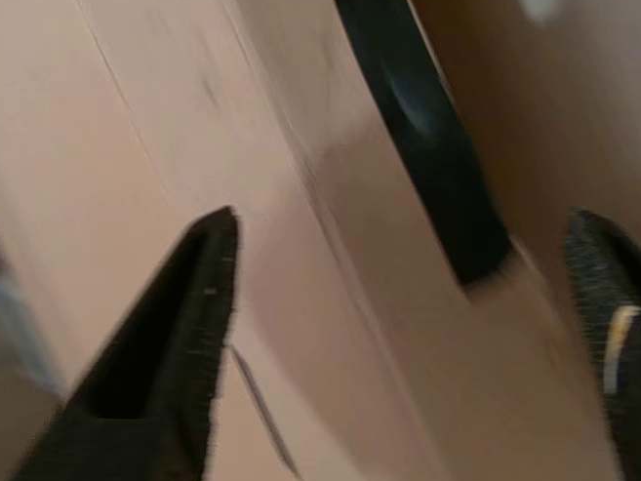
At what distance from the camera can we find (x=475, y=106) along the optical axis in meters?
0.265

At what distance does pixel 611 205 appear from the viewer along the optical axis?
0.235 meters

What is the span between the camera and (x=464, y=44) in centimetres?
26.0

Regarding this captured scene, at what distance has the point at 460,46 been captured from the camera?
26.1cm
